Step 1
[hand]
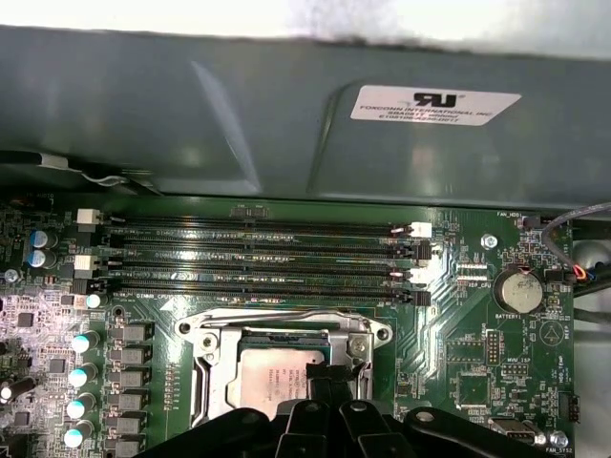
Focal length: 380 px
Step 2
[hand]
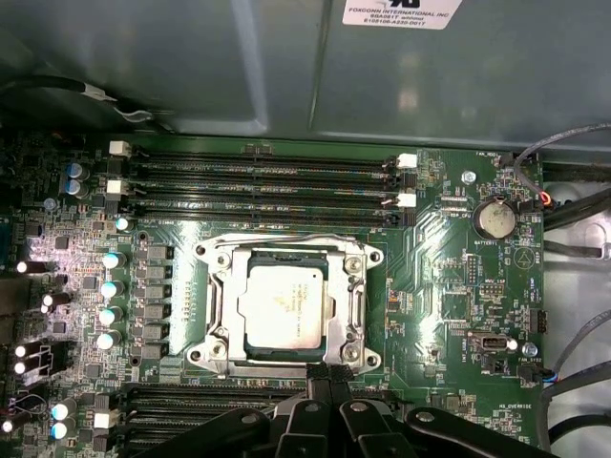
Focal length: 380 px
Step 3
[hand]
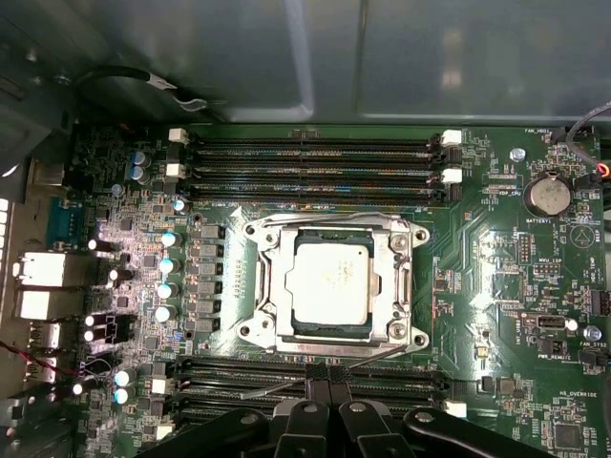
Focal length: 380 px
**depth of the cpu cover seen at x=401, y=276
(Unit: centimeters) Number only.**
19.9

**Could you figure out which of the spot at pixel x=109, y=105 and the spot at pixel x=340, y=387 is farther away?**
spot at pixel x=109, y=105

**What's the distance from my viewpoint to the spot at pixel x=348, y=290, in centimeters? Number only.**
19.8

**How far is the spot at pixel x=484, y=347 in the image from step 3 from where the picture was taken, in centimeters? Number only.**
19.7

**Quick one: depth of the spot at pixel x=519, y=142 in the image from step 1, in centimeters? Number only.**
9.6

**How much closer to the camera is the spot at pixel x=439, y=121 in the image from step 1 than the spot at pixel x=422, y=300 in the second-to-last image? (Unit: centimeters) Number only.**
12.3

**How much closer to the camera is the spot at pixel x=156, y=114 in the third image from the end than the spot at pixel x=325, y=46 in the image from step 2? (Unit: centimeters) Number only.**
3.0

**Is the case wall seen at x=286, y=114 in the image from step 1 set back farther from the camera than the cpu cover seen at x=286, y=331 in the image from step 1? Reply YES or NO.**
NO

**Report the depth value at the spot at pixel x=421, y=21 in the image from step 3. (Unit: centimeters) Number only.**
13.1

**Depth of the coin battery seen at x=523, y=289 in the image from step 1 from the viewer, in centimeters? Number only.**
17.9

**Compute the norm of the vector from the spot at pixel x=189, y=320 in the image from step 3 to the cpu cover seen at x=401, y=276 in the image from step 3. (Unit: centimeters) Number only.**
11.9

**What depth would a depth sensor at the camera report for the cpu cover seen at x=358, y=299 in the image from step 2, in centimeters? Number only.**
19.8

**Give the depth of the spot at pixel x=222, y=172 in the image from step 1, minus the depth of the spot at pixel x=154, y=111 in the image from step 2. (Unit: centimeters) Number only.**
-3.5

